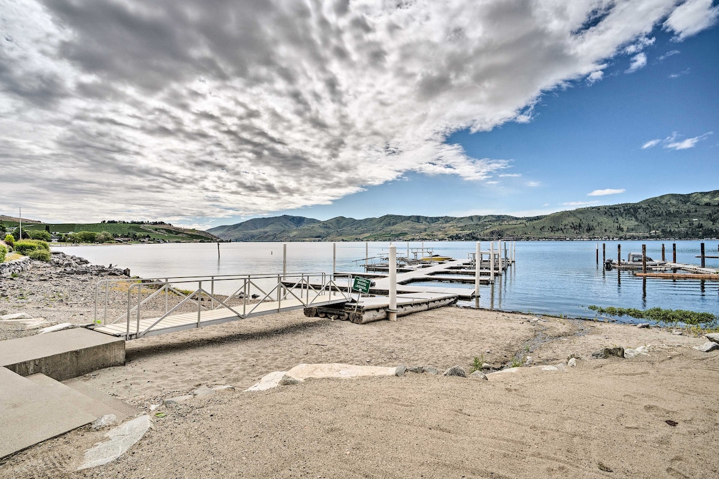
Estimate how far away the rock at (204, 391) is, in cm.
528.5
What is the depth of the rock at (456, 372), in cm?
575.8
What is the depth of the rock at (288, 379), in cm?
532.8
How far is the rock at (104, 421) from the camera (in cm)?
373.4
